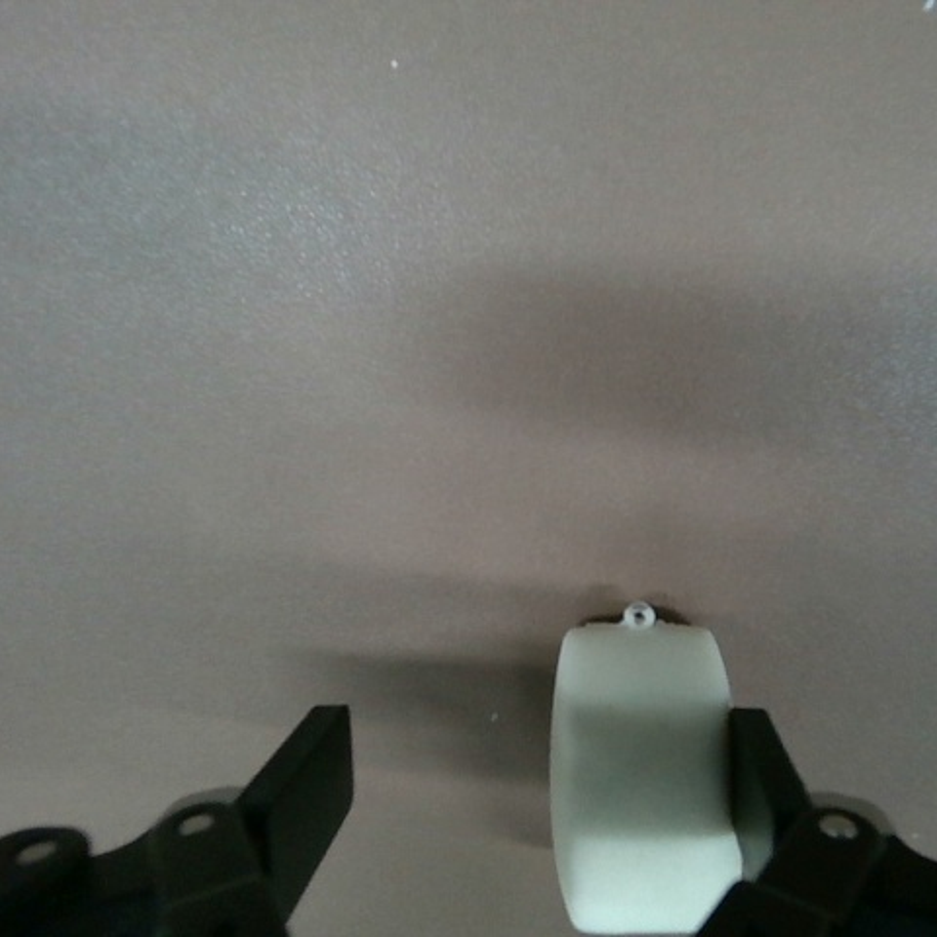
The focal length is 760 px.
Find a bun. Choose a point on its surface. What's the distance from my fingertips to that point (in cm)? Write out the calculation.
Where the fingertips would meet: at (536, 763), depth ≈ 16.4 cm
Bun: at (635, 772), depth ≈ 13.4 cm
Forward = object depth − fingertip depth = 13.4 − 16.4 = -3.0 cm
Right of the fingertips ≈ 1.9 cm
Down from the fingertips ≈ -1.0 cm
Straight-line distance = √(forward² + right² + down²) = √((-3.0)² + 1.9² + (-1.0)²) = 3.7 cm
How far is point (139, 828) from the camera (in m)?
0.174
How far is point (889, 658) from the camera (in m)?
0.169
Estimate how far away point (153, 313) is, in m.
0.148
